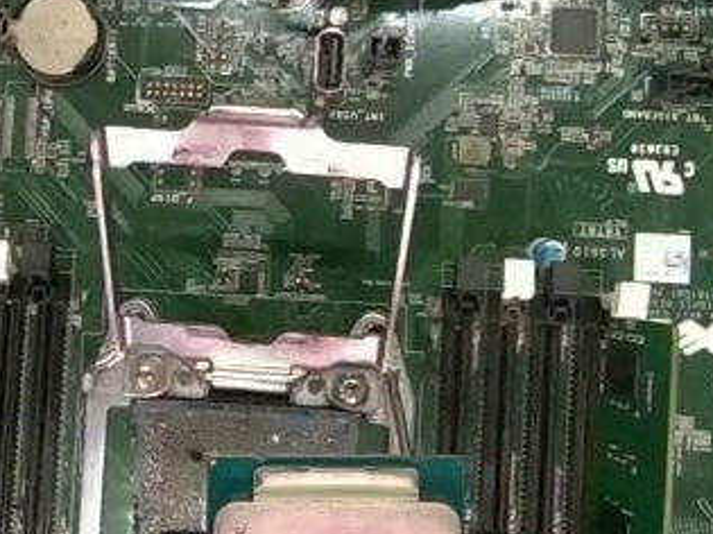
How far is the surface at 363,89 located from the green motherboard at 582,118, in inches? 2.1 inches
Work out which of the green motherboard at 582,118 and the surface at 293,489 is closer to the camera. The surface at 293,489
Is the surface at 698,480 more distant from the camera than 11 inches? Return a boolean. False
What's the as-the-crow-flies distance from the surface at 682,114 to the surface at 164,259, in inches? 5.0 inches
Estimate how far from the lens the surface at 259,351 is. Give it in inches. 8.0 inches
How far into the scene is the surface at 682,114, counting from the camera, in inches? 8.5 inches
What's the range from the camera to the surface at 166,526, in inches? 8.1 inches
